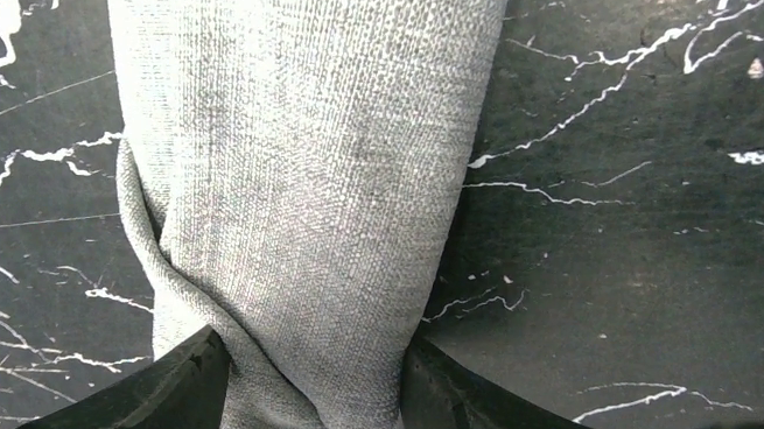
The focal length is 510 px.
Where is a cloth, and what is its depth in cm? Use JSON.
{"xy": [301, 93], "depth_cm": 10.6}
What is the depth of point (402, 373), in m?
0.136
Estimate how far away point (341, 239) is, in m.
0.117
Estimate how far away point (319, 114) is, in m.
0.107
